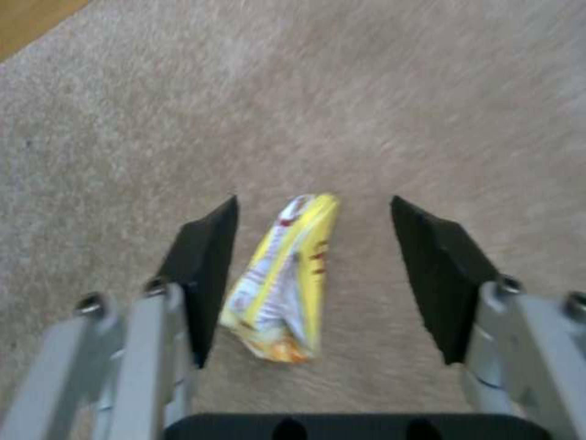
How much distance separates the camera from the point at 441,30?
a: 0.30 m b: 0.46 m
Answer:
a: 0.30 m
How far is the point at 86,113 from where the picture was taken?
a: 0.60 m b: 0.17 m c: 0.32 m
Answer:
c: 0.32 m
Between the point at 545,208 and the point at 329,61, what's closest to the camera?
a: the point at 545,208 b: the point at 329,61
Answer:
a: the point at 545,208
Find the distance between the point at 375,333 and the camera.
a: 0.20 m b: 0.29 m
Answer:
a: 0.20 m
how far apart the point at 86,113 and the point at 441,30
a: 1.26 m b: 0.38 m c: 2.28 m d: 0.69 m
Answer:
b: 0.38 m
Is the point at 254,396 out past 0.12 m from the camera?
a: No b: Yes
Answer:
b: Yes
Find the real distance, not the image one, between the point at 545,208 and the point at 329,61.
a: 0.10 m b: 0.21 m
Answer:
b: 0.21 m
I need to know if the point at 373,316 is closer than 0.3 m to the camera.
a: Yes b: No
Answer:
a: Yes
